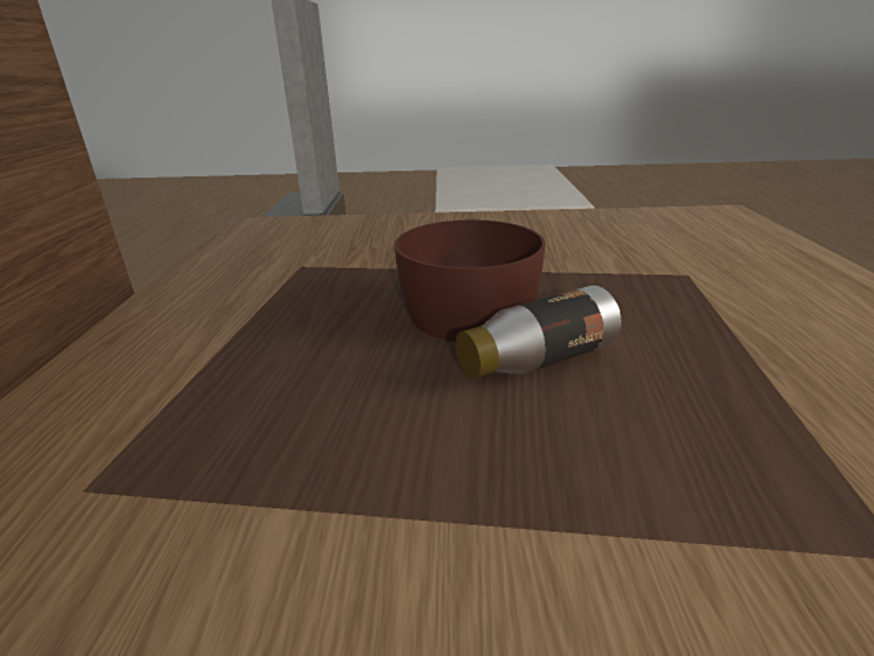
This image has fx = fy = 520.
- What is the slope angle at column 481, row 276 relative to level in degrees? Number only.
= 89
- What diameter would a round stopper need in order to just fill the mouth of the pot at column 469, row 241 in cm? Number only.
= 10.7
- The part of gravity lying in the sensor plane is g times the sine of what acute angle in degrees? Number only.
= 62
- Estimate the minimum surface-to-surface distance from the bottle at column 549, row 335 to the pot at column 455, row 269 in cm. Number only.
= 1.1
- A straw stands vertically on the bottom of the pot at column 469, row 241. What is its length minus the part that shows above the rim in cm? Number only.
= 5.9
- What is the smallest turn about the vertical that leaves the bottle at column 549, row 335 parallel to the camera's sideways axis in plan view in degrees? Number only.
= 28
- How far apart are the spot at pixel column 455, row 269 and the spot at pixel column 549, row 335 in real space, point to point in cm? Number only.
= 7.5
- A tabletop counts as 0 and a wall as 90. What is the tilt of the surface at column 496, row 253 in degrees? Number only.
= 83
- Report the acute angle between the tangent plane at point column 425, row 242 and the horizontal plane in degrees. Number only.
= 87
